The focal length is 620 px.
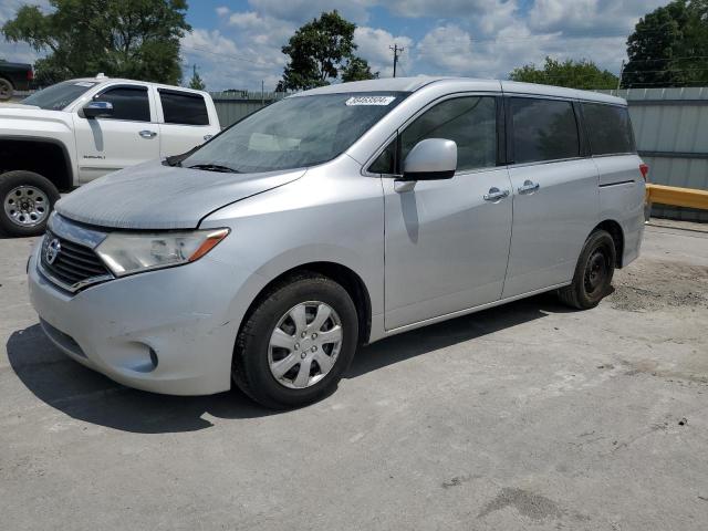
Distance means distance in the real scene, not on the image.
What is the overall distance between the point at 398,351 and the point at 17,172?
17.0 ft

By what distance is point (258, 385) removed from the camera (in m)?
3.13

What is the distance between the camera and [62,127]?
7.20 metres

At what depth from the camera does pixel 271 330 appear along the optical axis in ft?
10.1

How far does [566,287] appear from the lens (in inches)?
209

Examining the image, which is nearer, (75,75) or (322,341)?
(322,341)

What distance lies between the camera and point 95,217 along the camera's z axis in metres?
3.09

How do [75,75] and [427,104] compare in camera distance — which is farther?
[75,75]

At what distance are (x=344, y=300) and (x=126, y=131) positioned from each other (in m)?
5.64

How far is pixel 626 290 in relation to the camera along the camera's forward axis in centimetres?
630

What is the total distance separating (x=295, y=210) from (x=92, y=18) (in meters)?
57.6

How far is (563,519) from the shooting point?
8.29 feet

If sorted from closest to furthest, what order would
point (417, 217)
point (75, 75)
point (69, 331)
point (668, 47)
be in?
1. point (69, 331)
2. point (417, 217)
3. point (75, 75)
4. point (668, 47)

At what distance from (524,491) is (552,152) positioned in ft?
9.42

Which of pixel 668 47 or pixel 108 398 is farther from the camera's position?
pixel 668 47

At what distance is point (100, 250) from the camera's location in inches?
116

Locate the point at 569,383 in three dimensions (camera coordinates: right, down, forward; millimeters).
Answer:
(1359, 744, 3896)

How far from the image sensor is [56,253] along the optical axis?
3.22 metres

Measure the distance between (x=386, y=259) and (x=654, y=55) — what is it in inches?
2934

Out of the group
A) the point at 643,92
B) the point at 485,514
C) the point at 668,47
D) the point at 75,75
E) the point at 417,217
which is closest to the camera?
the point at 485,514

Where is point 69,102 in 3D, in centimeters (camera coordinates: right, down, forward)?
(-347, -199, 750)

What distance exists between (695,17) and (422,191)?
7586 centimetres

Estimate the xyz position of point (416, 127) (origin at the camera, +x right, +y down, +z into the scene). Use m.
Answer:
(0.38, -0.84, 3.76)
